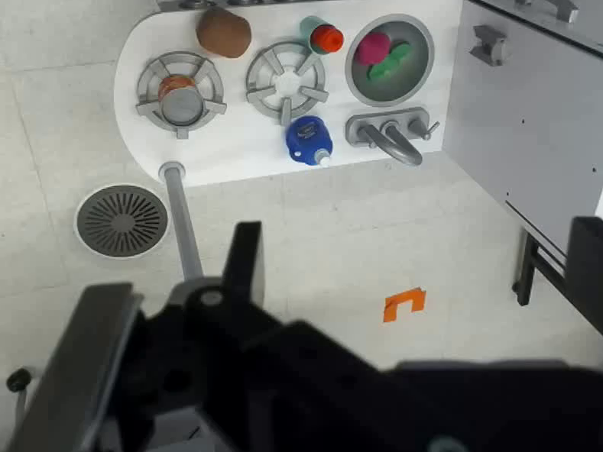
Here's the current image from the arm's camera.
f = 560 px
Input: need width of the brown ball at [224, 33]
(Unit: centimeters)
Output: Around 8.0 centimeters.
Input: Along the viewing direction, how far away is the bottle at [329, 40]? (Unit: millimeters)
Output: Around 871 millimeters.
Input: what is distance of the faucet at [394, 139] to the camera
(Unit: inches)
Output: Around 39.1 inches.
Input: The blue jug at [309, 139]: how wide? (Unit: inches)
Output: Around 3.0 inches.
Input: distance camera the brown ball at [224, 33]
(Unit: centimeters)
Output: Around 78.3 centimeters.
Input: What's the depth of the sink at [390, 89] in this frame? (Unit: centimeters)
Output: Around 100.3 centimeters.
